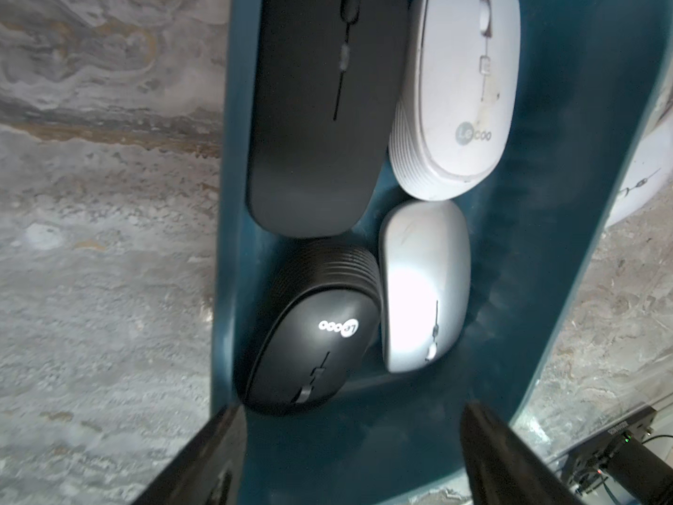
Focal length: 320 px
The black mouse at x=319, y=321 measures six centimetres across.
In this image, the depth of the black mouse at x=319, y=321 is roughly fourteen centimetres.
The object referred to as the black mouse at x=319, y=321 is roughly nine centimetres long.
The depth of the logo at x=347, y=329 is fifteen centimetres.
